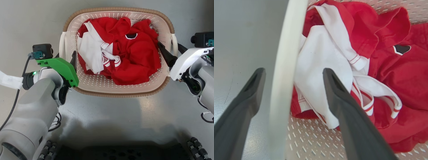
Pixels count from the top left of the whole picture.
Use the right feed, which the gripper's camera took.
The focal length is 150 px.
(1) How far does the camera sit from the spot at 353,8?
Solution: 17.4 cm
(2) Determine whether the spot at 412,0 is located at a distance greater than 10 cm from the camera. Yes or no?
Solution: yes
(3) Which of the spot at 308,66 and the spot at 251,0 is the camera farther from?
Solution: the spot at 251,0
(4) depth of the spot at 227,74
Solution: 20.8 cm
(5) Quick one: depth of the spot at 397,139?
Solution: 19.8 cm
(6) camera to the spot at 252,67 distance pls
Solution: 21.9 cm
